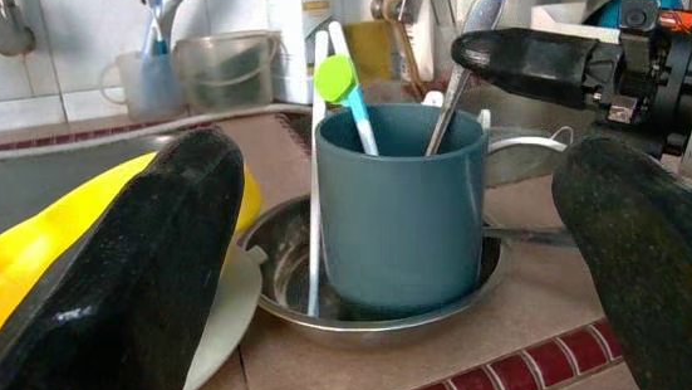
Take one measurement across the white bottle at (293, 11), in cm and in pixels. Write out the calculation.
Physical span ≈ 8.4 cm
Endpoints: (266, 14), (332, 8)
Span in the image = √((332 − 266)² + (14 − 8)²) = 66 px
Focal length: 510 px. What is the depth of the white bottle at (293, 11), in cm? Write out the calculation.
Distance = focal length × physical span ÷ span in the image = 510 × 8.4 ÷ 66 = 64.9 cm
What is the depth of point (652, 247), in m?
0.072
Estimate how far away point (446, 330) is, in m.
0.240
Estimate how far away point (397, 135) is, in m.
0.278
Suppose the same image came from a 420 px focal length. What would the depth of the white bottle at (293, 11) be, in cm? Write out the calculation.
Distance = focal length × physical span ÷ span in the image = 420 × 8.4 ÷ 66 = 53.5 cm
